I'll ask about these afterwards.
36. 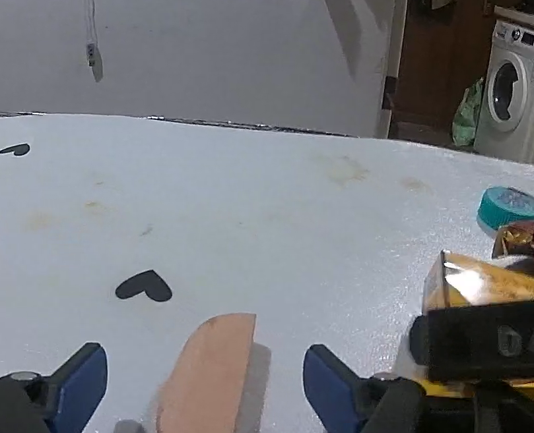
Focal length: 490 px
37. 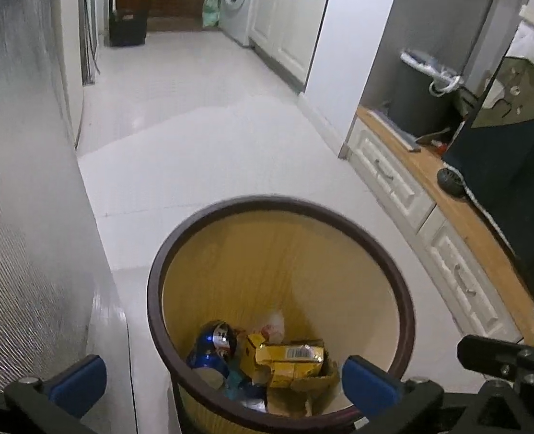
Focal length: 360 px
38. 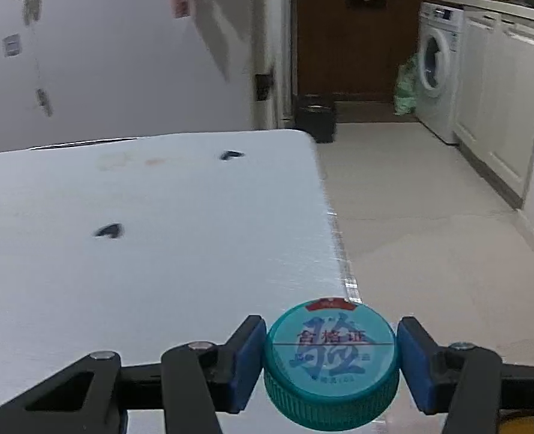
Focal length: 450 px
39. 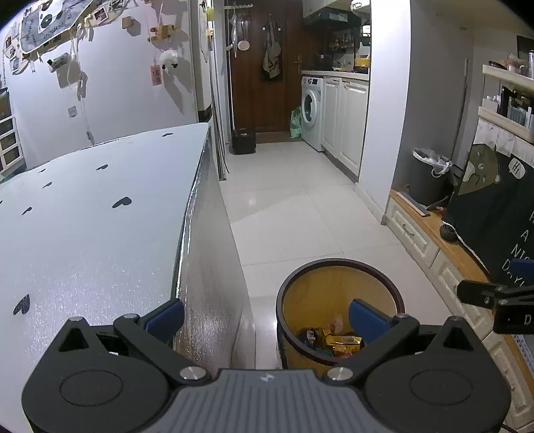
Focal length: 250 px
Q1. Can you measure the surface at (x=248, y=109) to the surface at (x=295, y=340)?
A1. Somewhere around 3129 mm.

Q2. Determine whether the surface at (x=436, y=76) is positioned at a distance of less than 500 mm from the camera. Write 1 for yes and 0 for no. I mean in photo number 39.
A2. 0

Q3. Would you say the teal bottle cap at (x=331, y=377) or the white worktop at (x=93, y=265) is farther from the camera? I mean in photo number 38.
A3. My answer is the white worktop.

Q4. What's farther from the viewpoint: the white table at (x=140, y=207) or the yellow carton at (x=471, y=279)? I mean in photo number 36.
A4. My answer is the white table.

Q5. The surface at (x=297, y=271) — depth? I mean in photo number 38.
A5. Estimated at 344 mm.

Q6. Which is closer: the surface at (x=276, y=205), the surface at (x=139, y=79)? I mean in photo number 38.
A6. The surface at (x=276, y=205) is nearer.

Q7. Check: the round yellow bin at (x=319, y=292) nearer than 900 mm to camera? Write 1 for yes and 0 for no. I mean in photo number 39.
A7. 1

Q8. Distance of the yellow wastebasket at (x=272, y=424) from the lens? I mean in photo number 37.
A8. Depth: 226 mm.

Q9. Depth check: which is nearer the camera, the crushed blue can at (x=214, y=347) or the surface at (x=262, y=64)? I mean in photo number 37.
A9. The crushed blue can at (x=214, y=347) sits closer.

